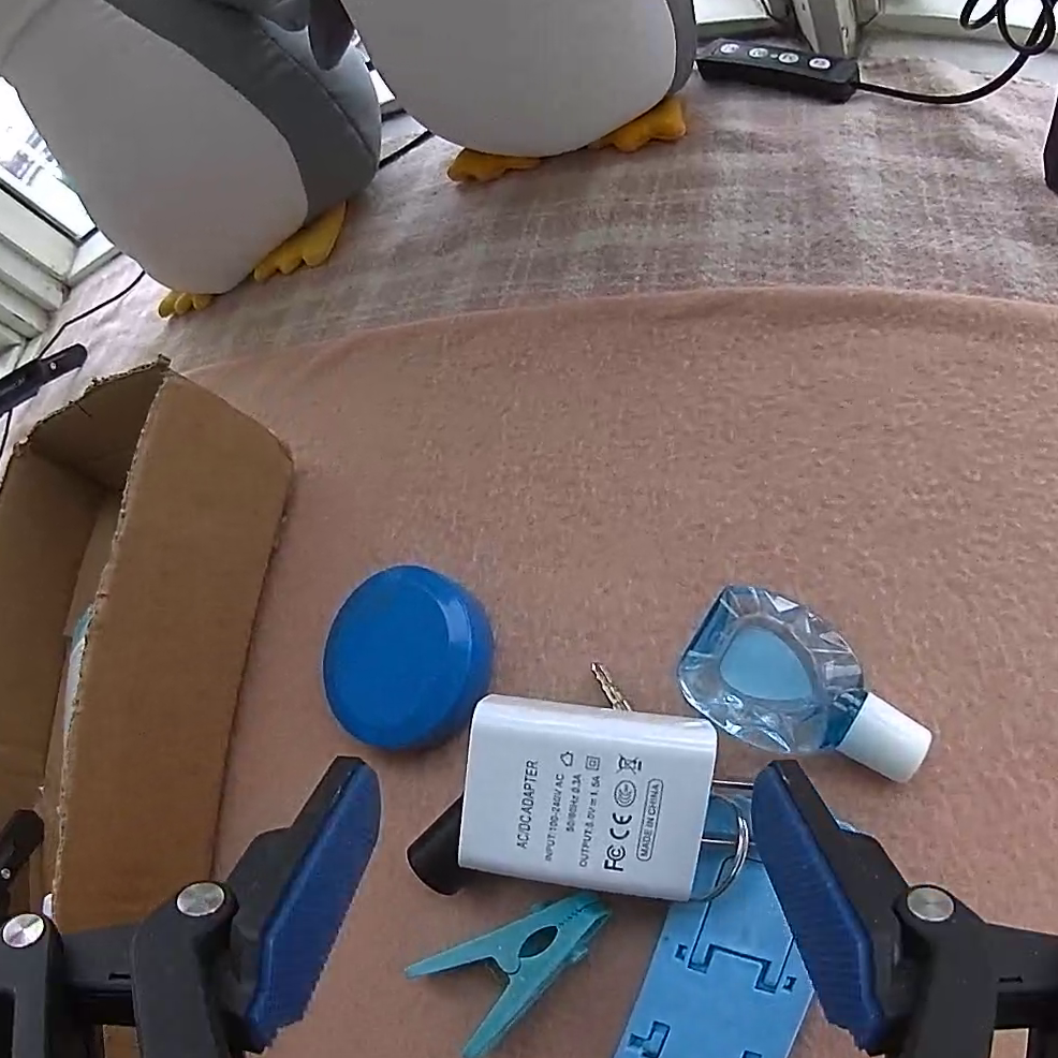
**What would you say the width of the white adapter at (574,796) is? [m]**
Approx. 0.046 m

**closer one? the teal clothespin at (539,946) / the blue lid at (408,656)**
The teal clothespin

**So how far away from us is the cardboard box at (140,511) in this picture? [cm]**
Approx. 15.8 cm

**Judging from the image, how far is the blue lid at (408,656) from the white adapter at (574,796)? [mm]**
Approx. 67 mm

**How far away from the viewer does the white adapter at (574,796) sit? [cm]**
Approx. 11.9 cm

